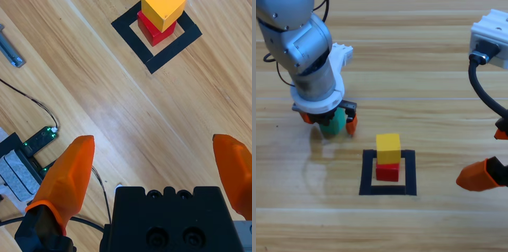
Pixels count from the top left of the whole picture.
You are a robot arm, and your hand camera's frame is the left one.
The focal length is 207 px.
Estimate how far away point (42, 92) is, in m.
0.324
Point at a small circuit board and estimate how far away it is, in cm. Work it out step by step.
Position in the image: (33, 142)
Edges: (24, 152), (56, 127)
Apparent size = √((56 - 24)² + (152 - 127)²) = 41 px
Real size ≈ 6.3 cm
Distance = focal length × real size / apparent size = 207 × 6.3 / 41 = 31.8 cm
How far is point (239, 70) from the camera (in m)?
0.327
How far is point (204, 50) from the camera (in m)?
0.325
